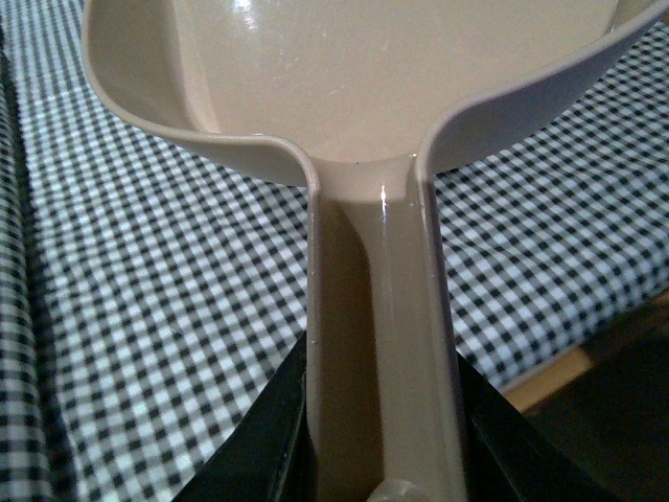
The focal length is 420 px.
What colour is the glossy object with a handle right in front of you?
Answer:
Beige or tan
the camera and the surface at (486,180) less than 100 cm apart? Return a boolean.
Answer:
True
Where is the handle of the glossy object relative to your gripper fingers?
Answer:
The handle is between your two dark gripper fingers.
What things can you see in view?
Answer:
Glossy scoop-shaped object with a handle, checked fabric, wooden edge, dark gripper fingers
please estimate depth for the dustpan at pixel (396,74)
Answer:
18.0 cm
